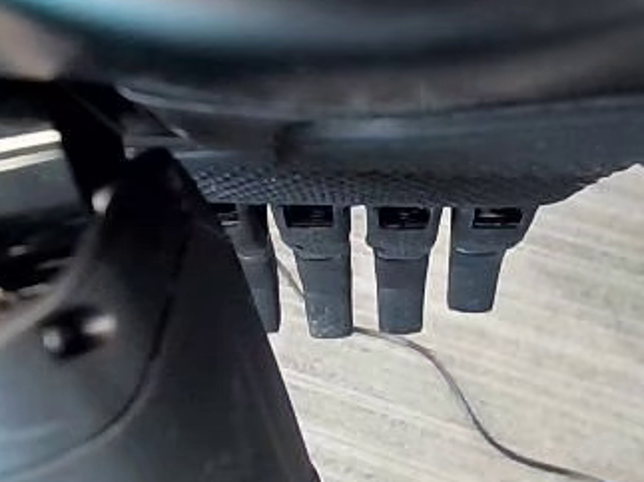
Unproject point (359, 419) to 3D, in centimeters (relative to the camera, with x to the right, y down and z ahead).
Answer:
(4.1, 19.1, 63.6)

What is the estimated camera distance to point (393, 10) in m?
0.054

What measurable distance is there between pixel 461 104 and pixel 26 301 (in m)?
0.045

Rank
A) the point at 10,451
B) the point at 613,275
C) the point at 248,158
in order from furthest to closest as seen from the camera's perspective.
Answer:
the point at 613,275 > the point at 248,158 > the point at 10,451

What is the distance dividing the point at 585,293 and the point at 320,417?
30.9cm

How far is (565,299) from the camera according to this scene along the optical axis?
596mm

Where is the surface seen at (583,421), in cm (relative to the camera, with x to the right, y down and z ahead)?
(26.3, 18.2, 57.7)

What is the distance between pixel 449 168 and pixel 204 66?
0.113ft

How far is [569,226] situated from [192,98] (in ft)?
1.991

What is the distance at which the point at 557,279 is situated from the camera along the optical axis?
0.601m

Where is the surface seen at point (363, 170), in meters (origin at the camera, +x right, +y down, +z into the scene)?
(0.006, -0.009, 0.080)

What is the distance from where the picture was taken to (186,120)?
66 millimetres

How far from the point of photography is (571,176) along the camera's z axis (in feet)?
0.267

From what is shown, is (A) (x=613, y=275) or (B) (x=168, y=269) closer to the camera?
(B) (x=168, y=269)

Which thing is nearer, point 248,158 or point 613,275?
point 248,158

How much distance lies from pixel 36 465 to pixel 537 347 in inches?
23.79

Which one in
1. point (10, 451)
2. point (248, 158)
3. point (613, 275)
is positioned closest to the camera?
point (10, 451)

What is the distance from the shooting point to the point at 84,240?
0.056 meters

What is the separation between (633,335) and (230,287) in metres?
0.610

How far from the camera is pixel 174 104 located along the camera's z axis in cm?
6.3

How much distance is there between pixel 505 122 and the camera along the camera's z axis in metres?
0.066

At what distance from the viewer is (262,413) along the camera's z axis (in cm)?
6.8

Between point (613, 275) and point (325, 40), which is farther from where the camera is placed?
point (613, 275)
